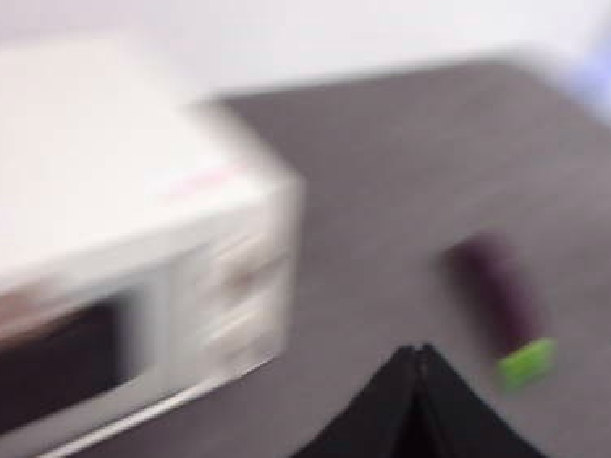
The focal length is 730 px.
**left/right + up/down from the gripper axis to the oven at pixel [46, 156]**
left 20.7 cm; down 3.9 cm

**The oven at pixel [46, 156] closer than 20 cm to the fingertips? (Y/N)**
N

